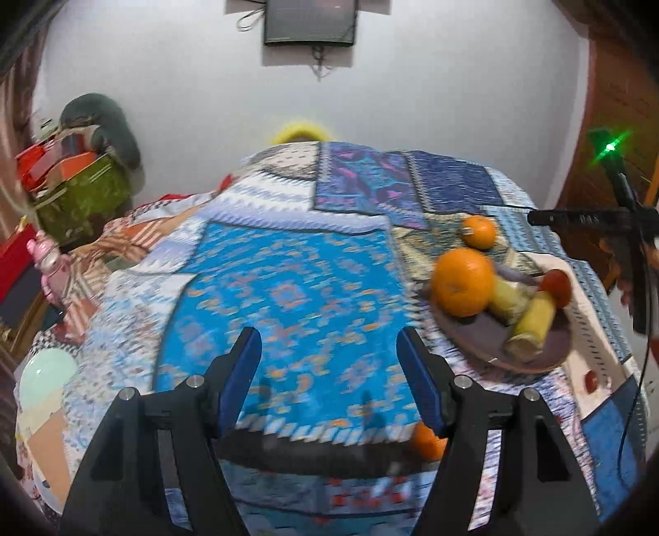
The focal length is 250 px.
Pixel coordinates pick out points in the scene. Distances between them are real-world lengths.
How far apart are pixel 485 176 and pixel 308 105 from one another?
889mm

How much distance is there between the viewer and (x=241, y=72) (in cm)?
85.0

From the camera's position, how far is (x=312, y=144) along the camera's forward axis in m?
0.490

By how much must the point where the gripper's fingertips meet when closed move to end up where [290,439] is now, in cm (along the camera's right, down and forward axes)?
(-2.7, 8.3, 1.1)

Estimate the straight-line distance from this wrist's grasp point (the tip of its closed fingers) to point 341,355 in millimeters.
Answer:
78

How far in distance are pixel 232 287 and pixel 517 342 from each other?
25.6 centimetres

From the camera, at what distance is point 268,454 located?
0.425 feet

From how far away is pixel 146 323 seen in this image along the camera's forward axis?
163 mm

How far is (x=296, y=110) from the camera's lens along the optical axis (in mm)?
1023

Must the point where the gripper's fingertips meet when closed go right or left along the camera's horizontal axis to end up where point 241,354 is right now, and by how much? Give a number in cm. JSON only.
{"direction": "left", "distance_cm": 3.4}

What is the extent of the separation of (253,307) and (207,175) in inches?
48.25

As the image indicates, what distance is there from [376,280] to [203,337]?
7.03 inches

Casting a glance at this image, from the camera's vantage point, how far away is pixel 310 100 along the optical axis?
999 mm

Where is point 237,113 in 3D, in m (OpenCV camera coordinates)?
(-0.438, -0.721, 0.980)

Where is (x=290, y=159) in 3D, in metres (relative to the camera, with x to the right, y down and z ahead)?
(-0.071, -0.187, 0.414)

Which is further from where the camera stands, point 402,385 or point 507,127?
point 507,127

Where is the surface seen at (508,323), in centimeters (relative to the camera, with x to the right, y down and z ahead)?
(18.9, 6.0, 21.6)

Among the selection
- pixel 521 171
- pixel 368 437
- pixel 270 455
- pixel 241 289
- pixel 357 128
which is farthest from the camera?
pixel 521 171

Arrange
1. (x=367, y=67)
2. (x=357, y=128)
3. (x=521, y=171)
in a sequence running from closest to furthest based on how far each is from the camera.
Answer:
(x=367, y=67) → (x=357, y=128) → (x=521, y=171)

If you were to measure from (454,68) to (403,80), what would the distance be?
0.320 meters

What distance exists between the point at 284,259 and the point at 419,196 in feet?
0.996

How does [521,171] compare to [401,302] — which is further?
[521,171]

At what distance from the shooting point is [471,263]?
208mm

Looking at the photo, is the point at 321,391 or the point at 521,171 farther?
the point at 521,171

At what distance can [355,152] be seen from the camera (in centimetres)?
49.5

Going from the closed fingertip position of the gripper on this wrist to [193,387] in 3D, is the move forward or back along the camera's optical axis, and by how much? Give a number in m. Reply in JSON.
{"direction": "back", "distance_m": 0.064}

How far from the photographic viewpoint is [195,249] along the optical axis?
11.06 inches
